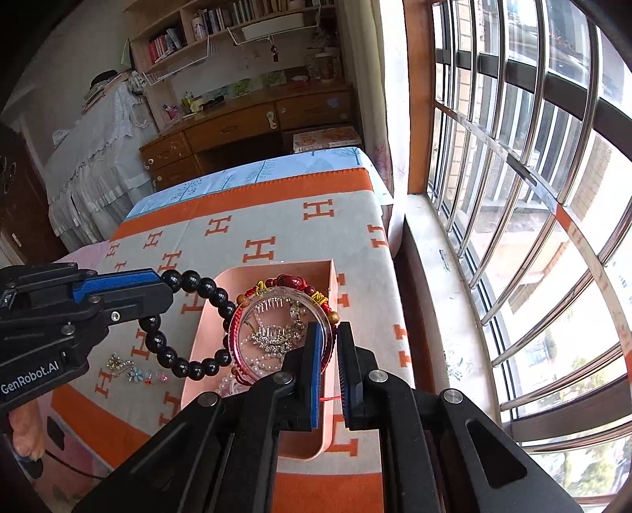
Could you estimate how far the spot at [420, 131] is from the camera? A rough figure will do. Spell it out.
Seven hundred eleven millimetres.
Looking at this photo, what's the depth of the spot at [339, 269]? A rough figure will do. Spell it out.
Two hundred eighty-six millimetres.
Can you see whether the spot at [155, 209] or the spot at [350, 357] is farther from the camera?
The spot at [155, 209].
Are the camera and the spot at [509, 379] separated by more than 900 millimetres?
No.
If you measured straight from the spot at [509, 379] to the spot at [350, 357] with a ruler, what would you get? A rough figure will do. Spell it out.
Six hundred seven millimetres.
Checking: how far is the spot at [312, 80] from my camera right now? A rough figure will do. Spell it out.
One thousand seventy millimetres.
